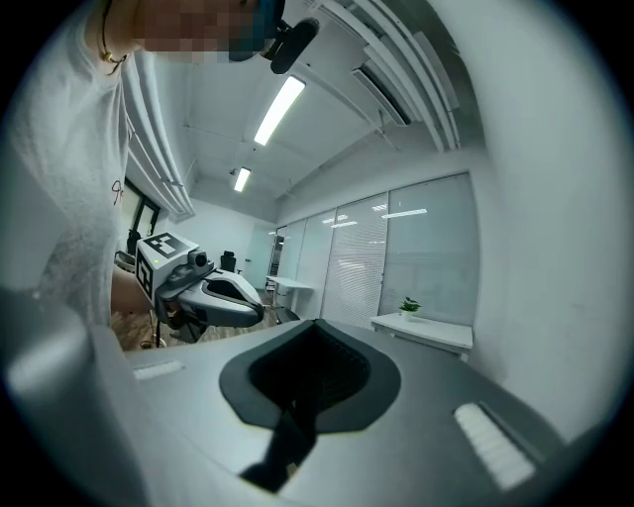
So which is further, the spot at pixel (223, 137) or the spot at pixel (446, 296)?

the spot at pixel (223, 137)

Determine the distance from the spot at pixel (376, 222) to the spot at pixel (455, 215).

about 1.12 metres

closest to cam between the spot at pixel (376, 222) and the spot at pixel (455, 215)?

the spot at pixel (455, 215)

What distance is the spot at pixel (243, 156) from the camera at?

about 3.20 metres

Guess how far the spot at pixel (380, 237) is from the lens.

about 2.14 metres

